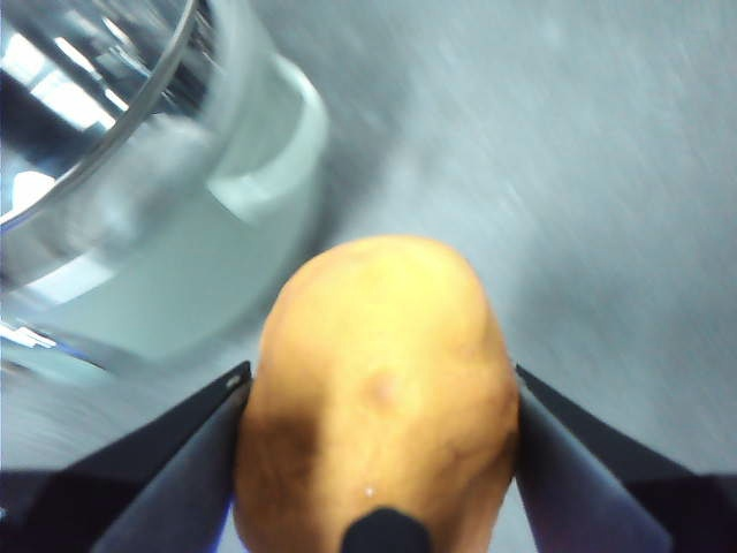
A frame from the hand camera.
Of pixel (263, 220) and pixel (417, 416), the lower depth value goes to pixel (417, 416).
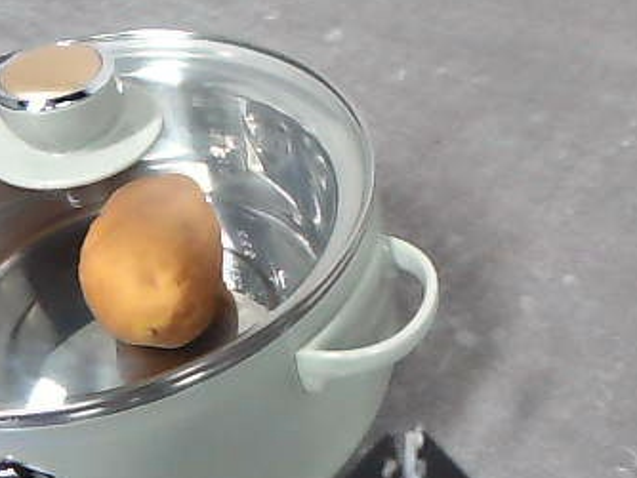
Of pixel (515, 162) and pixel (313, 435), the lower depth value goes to pixel (313, 435).
